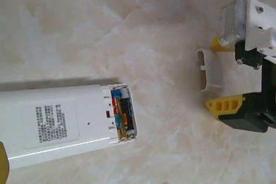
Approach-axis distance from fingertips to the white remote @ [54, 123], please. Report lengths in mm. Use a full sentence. In the gripper's forward direction, the gap from the tips to the white remote @ [54, 123] measures 97 millimeters.
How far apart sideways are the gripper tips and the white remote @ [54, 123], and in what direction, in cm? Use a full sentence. With respect to the gripper tips, the lateral displacement of the white remote @ [54, 123] is 7.0 centimeters to the left.
